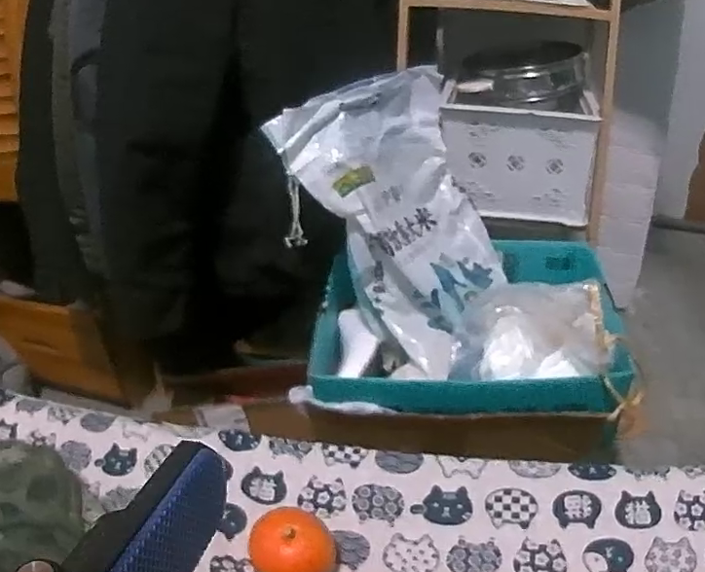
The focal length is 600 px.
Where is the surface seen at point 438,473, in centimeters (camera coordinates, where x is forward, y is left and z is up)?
(46.7, -6.6, -15.2)

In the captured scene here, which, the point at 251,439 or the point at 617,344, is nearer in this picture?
the point at 251,439

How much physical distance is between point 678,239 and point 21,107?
1613 mm

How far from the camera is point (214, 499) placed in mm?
108

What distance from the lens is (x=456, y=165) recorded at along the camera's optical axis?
80.7 cm

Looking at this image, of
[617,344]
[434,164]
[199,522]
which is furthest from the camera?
[434,164]

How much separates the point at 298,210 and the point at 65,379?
72.4cm

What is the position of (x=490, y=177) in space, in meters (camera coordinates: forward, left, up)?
(0.804, -0.187, 0.150)

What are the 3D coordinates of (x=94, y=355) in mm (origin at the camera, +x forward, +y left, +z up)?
(1018, 472, -123)

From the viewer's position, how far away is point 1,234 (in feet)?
3.643

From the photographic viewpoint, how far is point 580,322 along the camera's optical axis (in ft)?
1.909

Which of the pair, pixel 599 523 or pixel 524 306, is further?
pixel 524 306

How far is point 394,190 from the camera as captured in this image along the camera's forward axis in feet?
2.246

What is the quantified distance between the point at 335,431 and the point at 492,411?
0.176 metres

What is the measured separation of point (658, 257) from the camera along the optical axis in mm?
1462

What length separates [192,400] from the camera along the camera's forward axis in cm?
98.5

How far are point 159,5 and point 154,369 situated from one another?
0.713 m

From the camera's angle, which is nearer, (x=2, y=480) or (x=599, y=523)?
(x=599, y=523)

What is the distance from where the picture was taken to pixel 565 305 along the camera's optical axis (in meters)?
0.593

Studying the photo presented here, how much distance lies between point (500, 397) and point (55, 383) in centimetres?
91.5

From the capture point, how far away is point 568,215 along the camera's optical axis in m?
0.804

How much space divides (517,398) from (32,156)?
27.57 inches

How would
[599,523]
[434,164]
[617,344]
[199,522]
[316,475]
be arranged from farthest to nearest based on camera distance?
1. [434,164]
2. [617,344]
3. [316,475]
4. [599,523]
5. [199,522]
